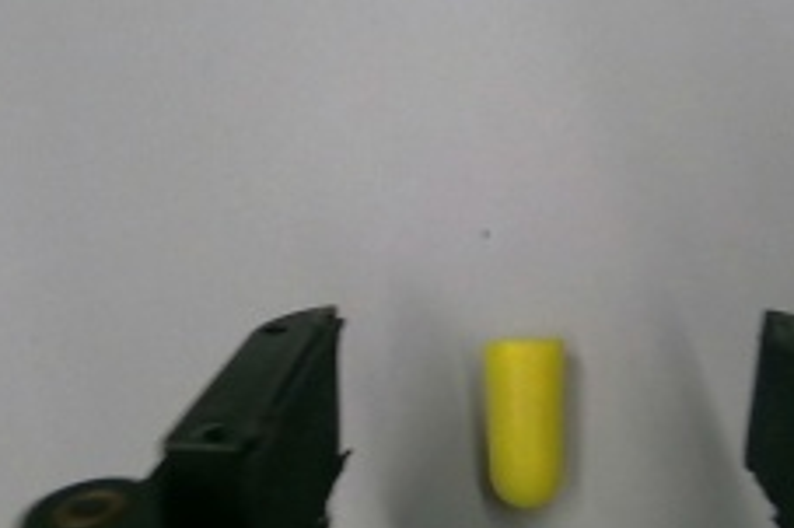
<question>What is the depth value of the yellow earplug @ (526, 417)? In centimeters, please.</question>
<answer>11.1 cm</answer>
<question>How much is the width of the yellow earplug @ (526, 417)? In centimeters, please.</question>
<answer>1.2 cm</answer>
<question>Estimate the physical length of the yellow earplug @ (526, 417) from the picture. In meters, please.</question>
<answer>0.025 m</answer>
